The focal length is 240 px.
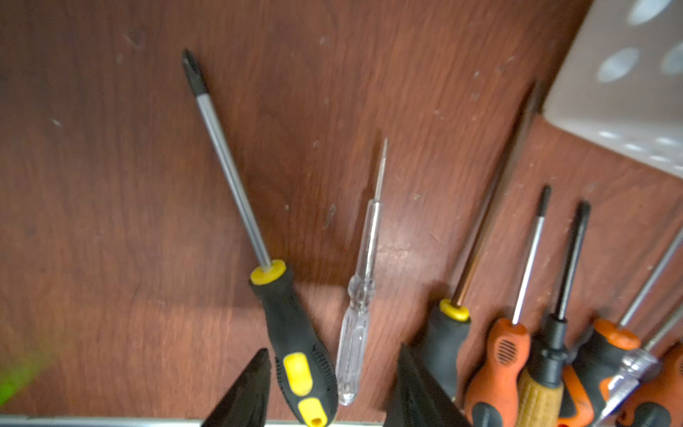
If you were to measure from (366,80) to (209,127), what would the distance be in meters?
0.058

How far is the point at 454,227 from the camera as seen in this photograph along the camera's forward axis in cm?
11.6

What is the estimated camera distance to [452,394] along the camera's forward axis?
0.124 m

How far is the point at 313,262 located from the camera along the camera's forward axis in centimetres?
11.1

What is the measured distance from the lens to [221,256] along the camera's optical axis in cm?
10.4

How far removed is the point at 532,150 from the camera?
0.107 metres

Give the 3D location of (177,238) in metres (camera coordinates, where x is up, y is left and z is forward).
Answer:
(-0.007, 0.065, 0.099)

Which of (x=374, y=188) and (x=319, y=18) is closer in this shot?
(x=319, y=18)

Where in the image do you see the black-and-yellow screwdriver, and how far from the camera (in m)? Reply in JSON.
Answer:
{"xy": [292, 333], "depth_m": 0.100}

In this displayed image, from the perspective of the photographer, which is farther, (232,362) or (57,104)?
(232,362)

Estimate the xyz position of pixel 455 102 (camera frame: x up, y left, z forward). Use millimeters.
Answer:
(43, -47, 95)

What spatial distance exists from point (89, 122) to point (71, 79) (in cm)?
1.2

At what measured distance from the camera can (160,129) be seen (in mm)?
84

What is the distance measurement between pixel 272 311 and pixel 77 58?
0.330 feet

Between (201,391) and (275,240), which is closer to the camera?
(275,240)

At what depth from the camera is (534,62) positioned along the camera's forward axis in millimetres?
93

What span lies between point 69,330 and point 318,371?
0.366 ft

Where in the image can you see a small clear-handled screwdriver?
(356, 333)

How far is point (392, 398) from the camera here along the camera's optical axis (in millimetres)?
153
